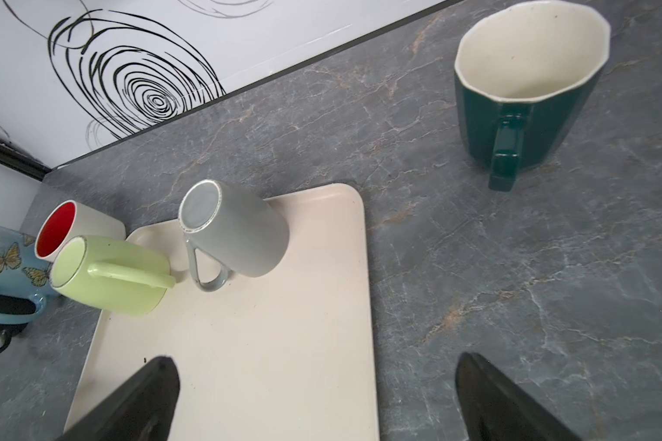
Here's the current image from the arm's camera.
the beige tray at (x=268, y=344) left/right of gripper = Left.
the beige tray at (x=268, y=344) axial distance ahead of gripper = 14 cm.
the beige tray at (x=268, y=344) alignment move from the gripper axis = 5 cm to the left, 17 cm down.
